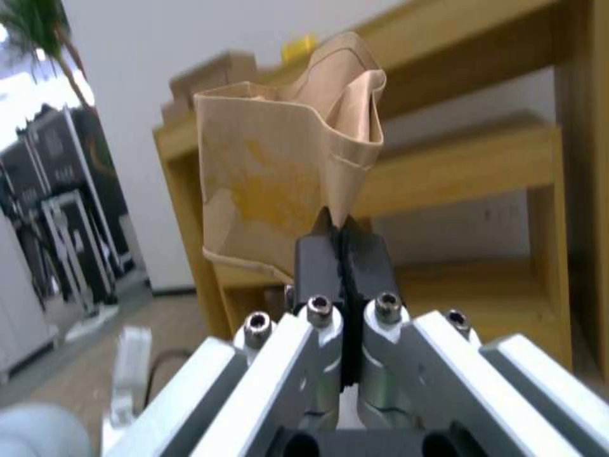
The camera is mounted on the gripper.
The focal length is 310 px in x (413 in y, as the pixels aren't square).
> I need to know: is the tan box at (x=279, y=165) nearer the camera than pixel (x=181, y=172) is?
yes
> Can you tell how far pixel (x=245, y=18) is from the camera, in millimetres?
about 1539mm
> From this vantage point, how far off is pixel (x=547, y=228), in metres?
about 0.813m
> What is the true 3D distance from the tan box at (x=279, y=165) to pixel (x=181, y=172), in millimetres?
about 1333mm
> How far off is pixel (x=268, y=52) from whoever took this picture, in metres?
about 1.523m
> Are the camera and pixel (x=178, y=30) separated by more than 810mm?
yes
